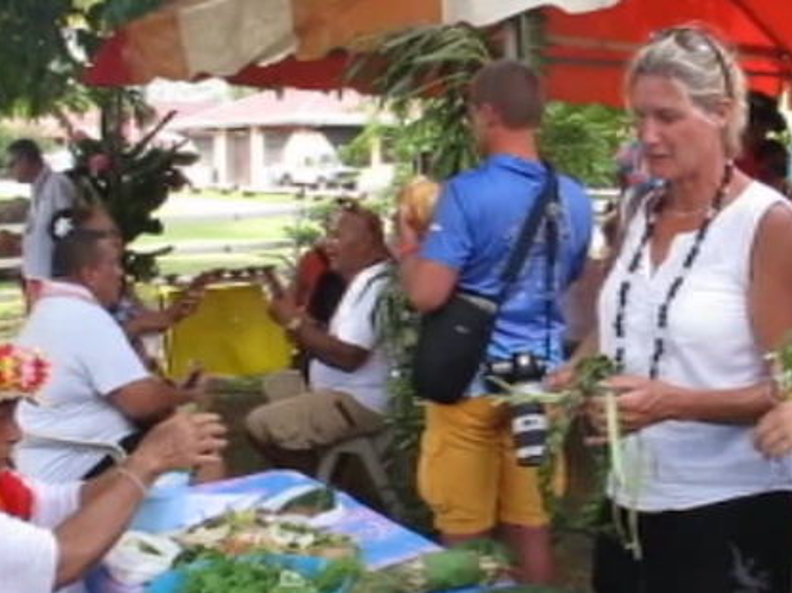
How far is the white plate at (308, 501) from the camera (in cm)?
342.2
